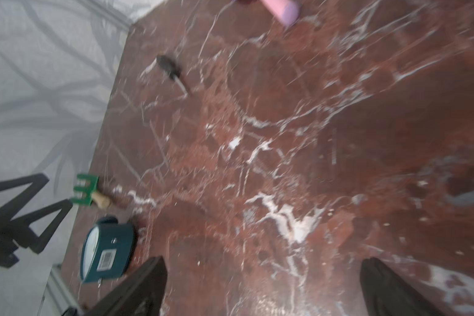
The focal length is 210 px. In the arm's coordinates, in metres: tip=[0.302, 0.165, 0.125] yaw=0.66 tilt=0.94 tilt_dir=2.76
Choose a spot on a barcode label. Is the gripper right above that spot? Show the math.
Barcode label: at (105, 261)
Spot straight below the gripper: (337, 243)
Gap right in the picture ≈ -0.363 m
Gap up in the picture ≈ -0.046 m
Picture right, in the arm's axes = (cos(yaw), sin(yaw)) = (cos(0.66), sin(0.66)) = (0.790, 0.613)
Picture up, in the arm's axes = (-sin(yaw), cos(yaw)) = (-0.613, 0.790)
Move = gap right × picture right + gap up × picture up = -0.363 × (0.790, 0.613) + (-0.046) × (-0.613, 0.790) = (-0.259, -0.259) m
Target = tip + move = (0.302, 0.165) + (-0.259, -0.259) = (0.043, -0.094) m
Distance to move = √((-0.259)² + (-0.259)²) = 0.366 m
Lined up (within 0.02 m)? 0.366 ≥ 0.02, so no
